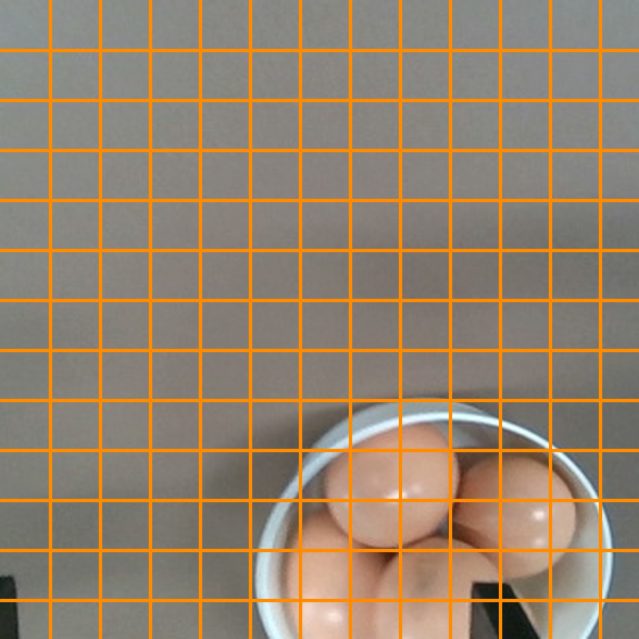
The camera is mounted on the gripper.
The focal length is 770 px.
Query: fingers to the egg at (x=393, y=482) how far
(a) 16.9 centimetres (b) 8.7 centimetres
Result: (b)
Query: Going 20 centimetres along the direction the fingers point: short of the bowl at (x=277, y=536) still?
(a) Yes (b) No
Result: (b)
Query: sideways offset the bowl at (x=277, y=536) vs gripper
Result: Right by 0.4 centimetres
